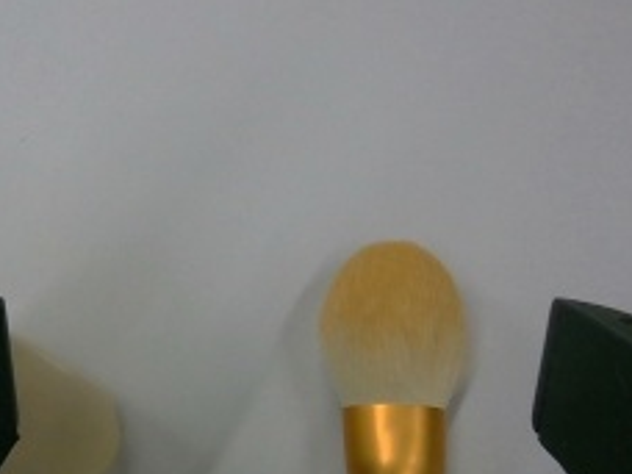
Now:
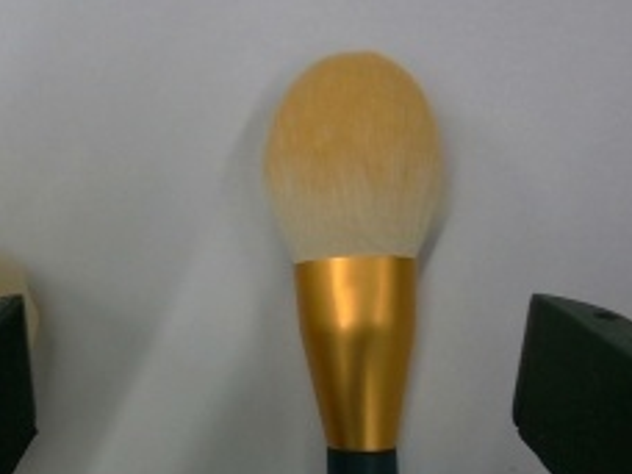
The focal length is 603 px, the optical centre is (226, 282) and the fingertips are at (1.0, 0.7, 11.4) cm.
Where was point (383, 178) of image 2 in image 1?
[419, 342]
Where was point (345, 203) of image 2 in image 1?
[387, 359]
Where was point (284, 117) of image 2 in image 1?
[338, 288]
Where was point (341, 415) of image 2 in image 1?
out of view
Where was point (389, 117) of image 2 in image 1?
[424, 294]
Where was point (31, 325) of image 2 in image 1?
[112, 441]
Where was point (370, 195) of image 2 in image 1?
[407, 354]
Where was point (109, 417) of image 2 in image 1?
out of view
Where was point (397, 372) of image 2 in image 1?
out of view
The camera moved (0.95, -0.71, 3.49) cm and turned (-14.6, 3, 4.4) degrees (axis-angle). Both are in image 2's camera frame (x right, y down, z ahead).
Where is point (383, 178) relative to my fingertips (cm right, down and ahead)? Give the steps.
In image 1: (419, 342)
Lens distortion: small
Corrected for the turn = (419, 342) rotated by (14.6, -3, -4.4) degrees = (384, 174)
Shift in y = 174 - 178 = -4 px, too small to triangulate
Estimated depth: about 13.8 cm
Right of the camera = (x - centre x) * depth / focal length = (383 - 226) * 13.8 / 603 = 3.6 cm
Down from the camera = (y - centre y) * depth / focal length = (178 - 282) * 13.8 / 603 = -2.4 cm
Offset = (right, down, depth) - fingertips = (3.6, -2.4, 13.8) - (1.0, 0.7, 11.4) = (2.6, -3.1, 2.4) cm
Would closing now pinch that exact spot? no
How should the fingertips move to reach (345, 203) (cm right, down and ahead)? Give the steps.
In image 1: (387, 359)
Lens distortion: small, but the shift is too small to rely on once the turn is undone
Estimated depth: about 13.9 cm
Right of the camera = (x - centre x) * depth / focal length = (345 - 226) * 13.9 / 603 = 2.7 cm
Down from the camera = (y - centre y) * depth / focal length = (203 - 282) * 13.9 / 603 = -1.8 cm
Offset = (right, down, depth) - fingertips = (2.7, -1.8, 13.9) - (1.0, 0.7, 11.4) = (1.7, -2.5, 2.5) cm
Would closing now pinch that exact spot? no
